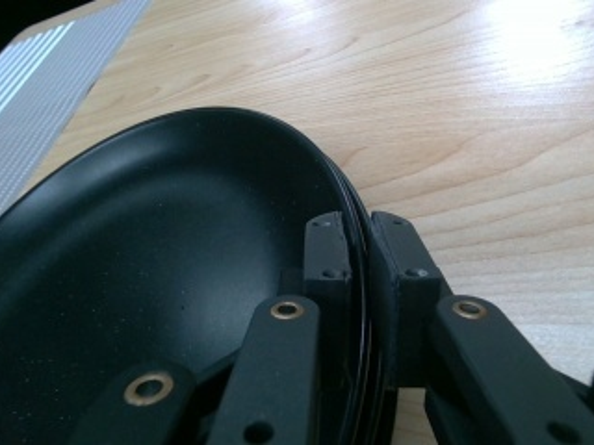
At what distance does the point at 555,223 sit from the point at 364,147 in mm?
92

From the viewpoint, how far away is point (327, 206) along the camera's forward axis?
0.441ft

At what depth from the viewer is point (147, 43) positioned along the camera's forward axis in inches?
15.50

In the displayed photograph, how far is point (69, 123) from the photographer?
369 millimetres

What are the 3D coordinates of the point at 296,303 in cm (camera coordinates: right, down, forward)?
(0.0, 1.4, 7.2)

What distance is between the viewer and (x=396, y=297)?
0.075m

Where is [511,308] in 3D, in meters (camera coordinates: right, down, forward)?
(0.072, 0.029, 0.130)

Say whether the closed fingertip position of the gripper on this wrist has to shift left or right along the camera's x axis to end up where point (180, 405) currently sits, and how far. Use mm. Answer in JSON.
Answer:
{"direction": "left", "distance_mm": 31}

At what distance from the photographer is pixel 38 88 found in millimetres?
461

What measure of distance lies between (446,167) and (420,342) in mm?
114

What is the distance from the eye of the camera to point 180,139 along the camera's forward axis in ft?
0.649

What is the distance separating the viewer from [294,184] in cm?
15.9

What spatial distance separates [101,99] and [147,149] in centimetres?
20.4

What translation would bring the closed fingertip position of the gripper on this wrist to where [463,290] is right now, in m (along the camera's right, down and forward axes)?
(0.044, 0.016, 0.029)

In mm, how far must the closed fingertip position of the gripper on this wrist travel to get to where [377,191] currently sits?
76

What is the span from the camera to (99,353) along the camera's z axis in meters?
0.177

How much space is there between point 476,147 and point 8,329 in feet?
0.761

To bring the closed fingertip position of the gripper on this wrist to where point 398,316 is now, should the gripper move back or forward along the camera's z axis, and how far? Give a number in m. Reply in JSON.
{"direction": "back", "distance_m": 0.036}

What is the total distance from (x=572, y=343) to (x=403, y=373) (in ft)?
0.250

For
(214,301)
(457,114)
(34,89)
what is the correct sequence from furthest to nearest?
1. (34,89)
2. (457,114)
3. (214,301)

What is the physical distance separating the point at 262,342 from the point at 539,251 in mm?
117

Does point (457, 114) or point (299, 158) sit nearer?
point (299, 158)

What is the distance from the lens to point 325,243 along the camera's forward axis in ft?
0.292

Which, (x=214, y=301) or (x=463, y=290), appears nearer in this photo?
(x=463, y=290)

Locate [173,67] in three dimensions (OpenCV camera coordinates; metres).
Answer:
(-0.101, -0.127, 0.337)

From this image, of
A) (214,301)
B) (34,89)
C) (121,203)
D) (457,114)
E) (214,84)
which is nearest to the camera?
(214,301)
